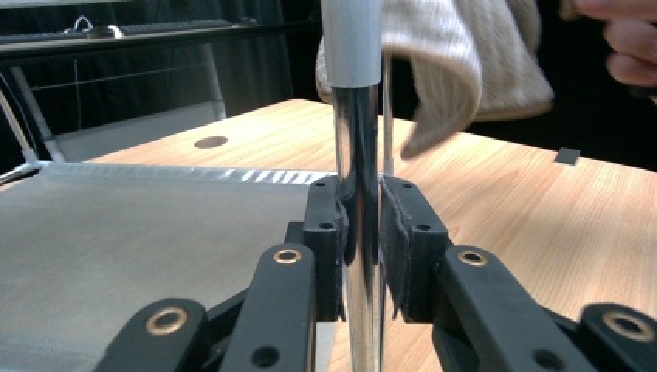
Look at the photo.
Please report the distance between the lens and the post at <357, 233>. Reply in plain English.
Looking through the camera, the post at <357, 233> is about 95 mm away.
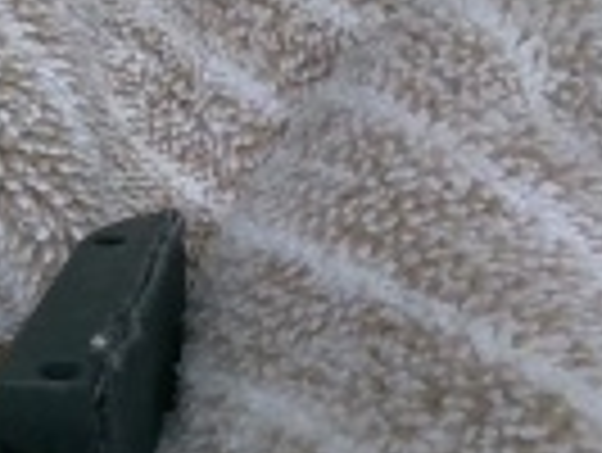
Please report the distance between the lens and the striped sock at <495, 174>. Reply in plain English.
Looking through the camera, the striped sock at <495, 174> is about 88 mm away.
